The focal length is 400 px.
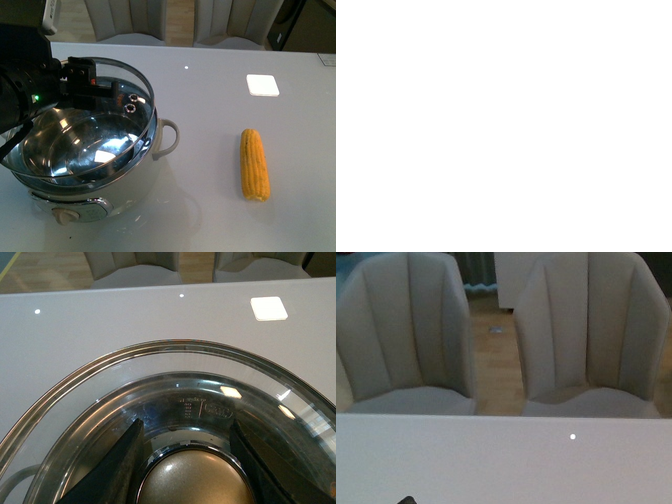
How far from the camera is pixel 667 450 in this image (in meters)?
0.659

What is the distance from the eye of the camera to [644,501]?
562 millimetres

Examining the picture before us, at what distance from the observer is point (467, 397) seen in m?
1.388

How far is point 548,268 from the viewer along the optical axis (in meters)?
1.161

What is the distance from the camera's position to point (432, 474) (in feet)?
2.177

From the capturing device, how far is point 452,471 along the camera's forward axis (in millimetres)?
664

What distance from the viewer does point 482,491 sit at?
616 mm

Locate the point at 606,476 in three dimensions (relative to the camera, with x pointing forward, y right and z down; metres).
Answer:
(0.619, 0.164, 0.156)

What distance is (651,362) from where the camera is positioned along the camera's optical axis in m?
1.148

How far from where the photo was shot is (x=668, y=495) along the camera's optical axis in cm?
56.8
